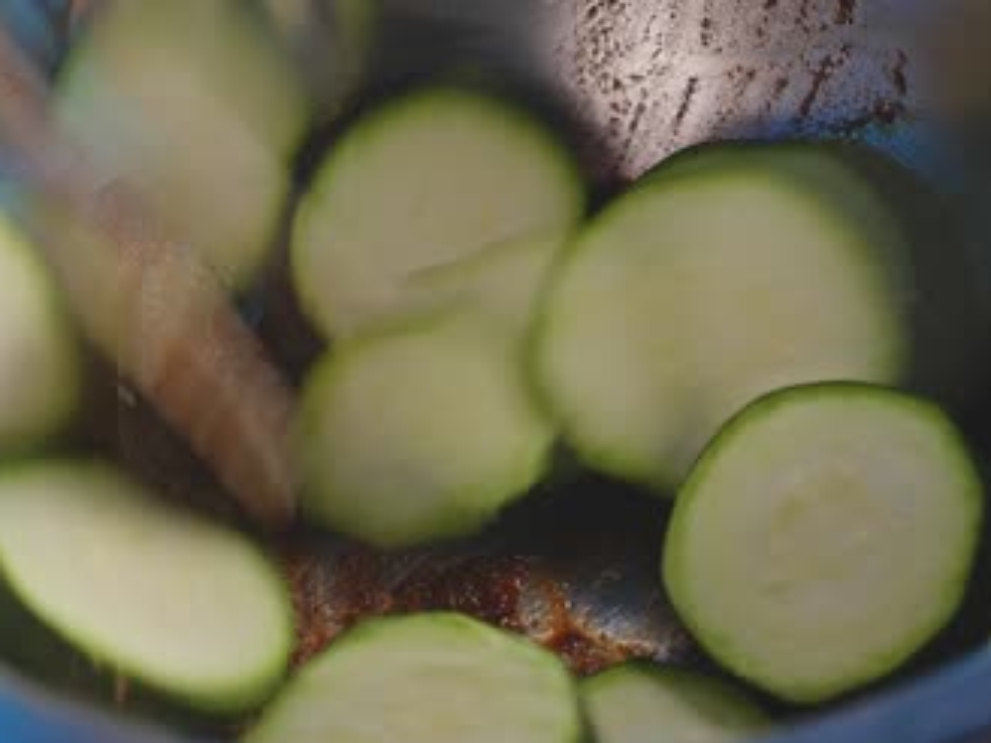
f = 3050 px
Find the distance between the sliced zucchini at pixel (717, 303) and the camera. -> Approximately 39.7 cm.
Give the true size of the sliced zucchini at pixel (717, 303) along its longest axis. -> Roughly 5.0 cm.
